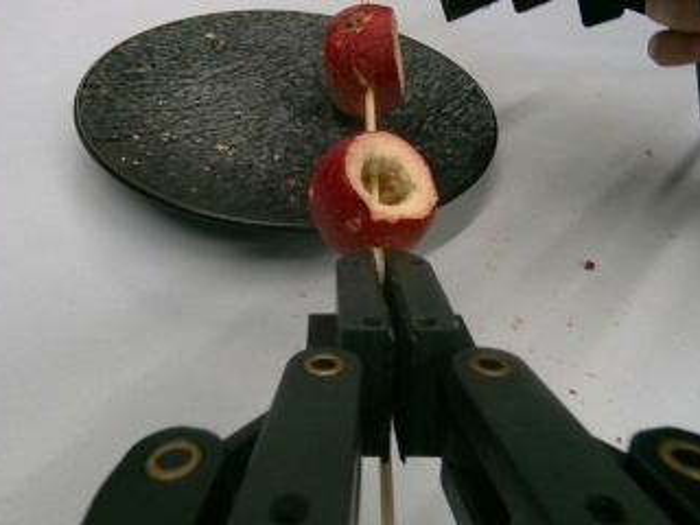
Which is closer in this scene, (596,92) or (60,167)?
(60,167)

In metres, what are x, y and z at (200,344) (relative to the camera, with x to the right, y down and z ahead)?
(-0.052, 0.028, 0.162)

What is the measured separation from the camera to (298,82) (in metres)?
0.27

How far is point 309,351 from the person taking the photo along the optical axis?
2.94 inches

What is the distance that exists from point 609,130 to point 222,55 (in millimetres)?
242

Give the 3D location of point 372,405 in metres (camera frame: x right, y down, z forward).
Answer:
(0.004, 0.023, 0.078)

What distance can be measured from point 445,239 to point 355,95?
0.10 m

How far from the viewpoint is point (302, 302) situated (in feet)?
0.59

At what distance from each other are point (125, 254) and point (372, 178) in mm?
130

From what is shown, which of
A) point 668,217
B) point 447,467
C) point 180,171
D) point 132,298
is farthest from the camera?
point 668,217

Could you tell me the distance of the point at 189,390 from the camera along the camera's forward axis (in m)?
0.15

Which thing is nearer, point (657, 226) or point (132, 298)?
point (132, 298)

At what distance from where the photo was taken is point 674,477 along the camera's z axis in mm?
54

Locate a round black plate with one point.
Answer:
(195,121)

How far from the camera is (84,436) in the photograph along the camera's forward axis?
0.448 feet

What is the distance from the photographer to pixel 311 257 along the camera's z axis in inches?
7.75

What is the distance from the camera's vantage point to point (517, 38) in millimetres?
386

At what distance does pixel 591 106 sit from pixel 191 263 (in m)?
0.28
